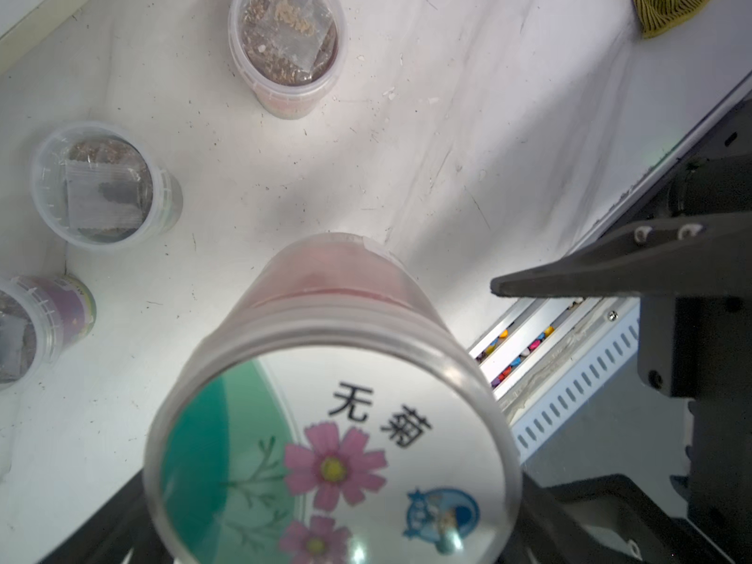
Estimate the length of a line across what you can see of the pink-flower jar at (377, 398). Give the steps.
Real size ≈ 6.4 cm
Opposite edges: (166, 398), (493, 398)
Size in pixels = 493 - 166 = 327 px
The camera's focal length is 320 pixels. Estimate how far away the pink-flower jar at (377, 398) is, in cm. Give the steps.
Distance from the camera = focal length · real size / size in pixels = 320 · 6.4 / 327 = 6.3 cm
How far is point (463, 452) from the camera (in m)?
0.06
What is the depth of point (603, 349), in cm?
32.3
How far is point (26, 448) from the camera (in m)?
0.25
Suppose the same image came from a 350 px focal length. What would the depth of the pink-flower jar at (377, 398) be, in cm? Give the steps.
Distance from the camera = focal length · real size / size in pixels = 350 · 6.4 / 327 = 6.9 cm
